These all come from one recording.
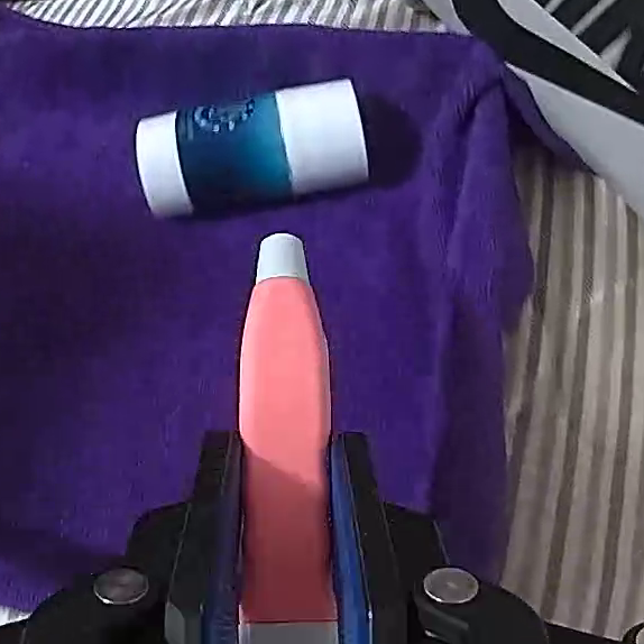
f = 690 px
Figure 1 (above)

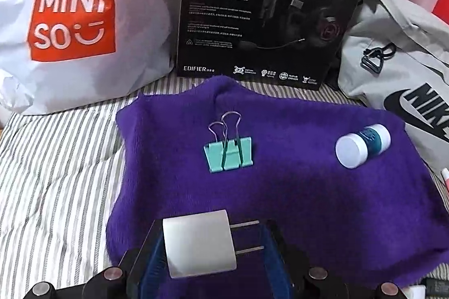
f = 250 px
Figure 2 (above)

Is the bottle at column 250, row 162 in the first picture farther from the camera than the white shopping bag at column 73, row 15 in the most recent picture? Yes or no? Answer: yes
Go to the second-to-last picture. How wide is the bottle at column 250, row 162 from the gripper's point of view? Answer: 36 mm
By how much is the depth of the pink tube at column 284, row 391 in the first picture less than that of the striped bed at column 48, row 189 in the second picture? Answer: 79 mm
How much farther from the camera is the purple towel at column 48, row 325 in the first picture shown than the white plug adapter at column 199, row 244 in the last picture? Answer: 134 mm
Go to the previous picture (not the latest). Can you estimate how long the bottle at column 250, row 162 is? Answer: 76 mm
